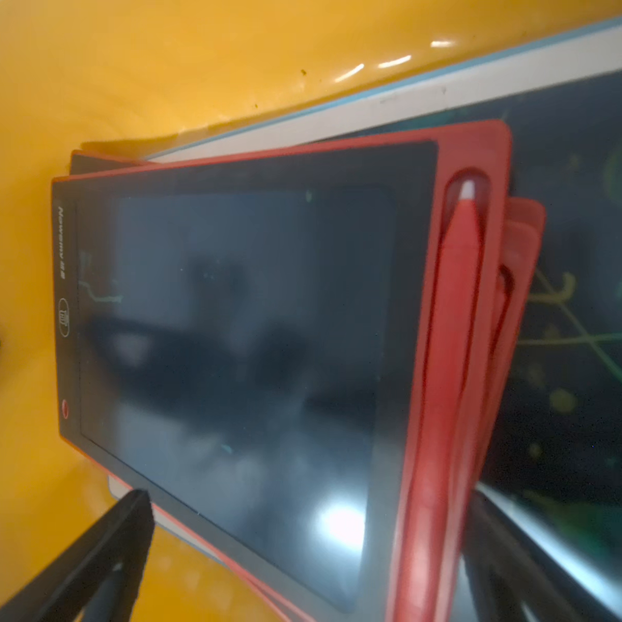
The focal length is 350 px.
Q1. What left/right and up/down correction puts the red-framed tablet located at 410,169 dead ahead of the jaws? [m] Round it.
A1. Right by 0.02 meters / up by 0.08 meters

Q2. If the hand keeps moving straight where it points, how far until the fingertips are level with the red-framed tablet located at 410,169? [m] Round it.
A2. 0.03 meters

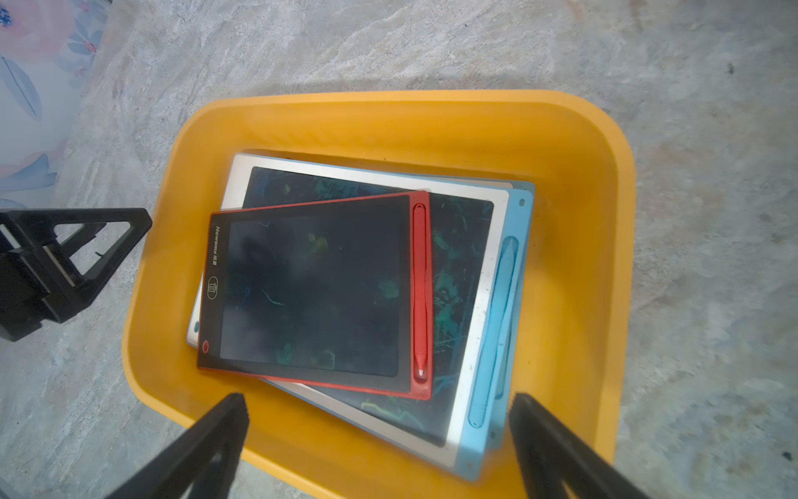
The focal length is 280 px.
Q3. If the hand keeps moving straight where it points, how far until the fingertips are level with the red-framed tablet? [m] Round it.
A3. 0.13 meters

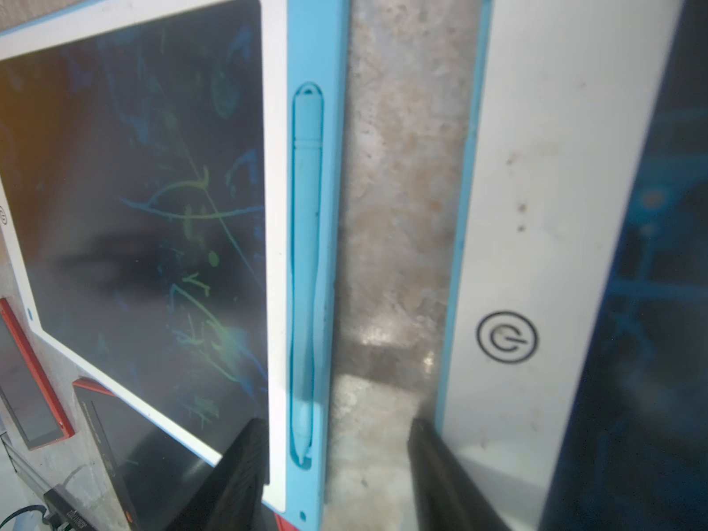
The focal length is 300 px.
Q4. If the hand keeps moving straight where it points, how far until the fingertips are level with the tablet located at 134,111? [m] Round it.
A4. 0.06 meters

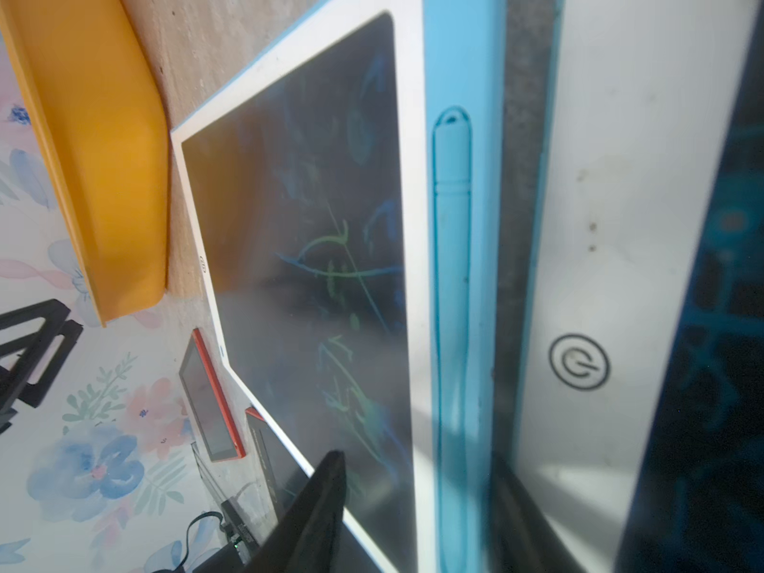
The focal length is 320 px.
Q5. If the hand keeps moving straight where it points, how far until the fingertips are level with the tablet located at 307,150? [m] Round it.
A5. 0.05 meters

